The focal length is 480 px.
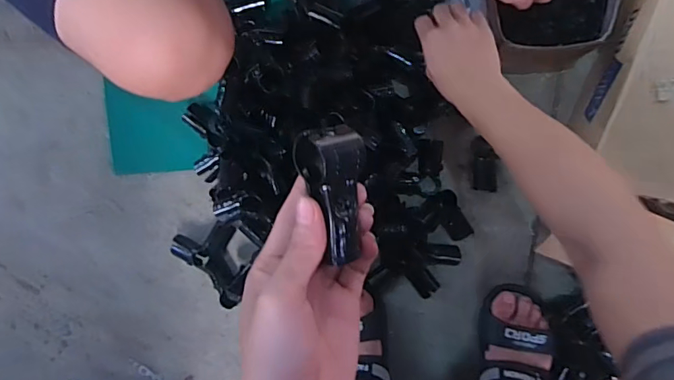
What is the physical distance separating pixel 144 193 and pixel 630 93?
704 mm

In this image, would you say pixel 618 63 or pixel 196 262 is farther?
pixel 196 262

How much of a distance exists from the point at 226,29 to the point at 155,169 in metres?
0.401

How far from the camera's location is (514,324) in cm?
71.9

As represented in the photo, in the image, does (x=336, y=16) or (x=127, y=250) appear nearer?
(x=336, y=16)

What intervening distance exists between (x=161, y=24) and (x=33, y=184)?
1.803ft

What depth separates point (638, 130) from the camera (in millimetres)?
554

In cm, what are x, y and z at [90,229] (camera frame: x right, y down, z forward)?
(-41.3, 6.7, 80.8)

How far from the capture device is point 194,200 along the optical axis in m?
0.772

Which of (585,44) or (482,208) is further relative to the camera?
(482,208)

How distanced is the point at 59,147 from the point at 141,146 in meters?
0.146

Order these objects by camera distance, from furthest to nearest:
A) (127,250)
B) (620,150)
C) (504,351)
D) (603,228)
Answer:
(127,250), (504,351), (620,150), (603,228)

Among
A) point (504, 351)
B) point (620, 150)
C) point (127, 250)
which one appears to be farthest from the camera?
point (127, 250)

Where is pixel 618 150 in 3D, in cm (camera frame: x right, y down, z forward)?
(32.7, -4.6, 56.6)

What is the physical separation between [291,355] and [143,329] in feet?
2.118

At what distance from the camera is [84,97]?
791 mm

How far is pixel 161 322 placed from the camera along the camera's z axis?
2.682ft

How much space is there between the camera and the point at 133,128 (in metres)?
0.770

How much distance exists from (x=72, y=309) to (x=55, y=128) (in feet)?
1.013

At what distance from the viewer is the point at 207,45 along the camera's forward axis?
1.412ft

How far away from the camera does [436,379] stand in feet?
2.553

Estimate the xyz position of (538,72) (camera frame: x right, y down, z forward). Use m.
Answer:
(0.294, -0.172, 0.709)

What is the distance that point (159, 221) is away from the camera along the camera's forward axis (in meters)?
0.789
